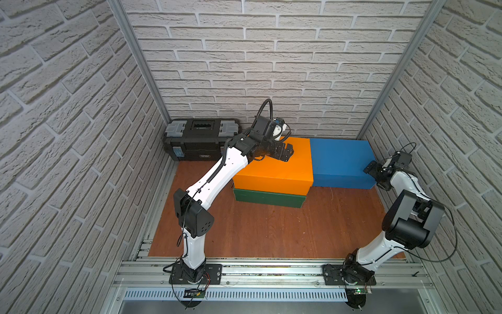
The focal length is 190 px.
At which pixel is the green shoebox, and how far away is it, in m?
(244, 195), 0.896 m
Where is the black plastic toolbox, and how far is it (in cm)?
(183, 139), 99.0 cm
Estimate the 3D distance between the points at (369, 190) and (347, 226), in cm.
26.2
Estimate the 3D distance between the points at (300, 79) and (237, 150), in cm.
62.4
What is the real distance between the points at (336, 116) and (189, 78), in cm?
84.7
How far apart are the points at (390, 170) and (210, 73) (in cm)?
88.8
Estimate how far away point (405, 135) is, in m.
0.87
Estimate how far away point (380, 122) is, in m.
1.05
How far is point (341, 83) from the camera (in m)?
0.97
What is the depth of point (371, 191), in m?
1.01
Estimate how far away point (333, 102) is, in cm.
106.4
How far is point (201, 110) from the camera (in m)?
1.10
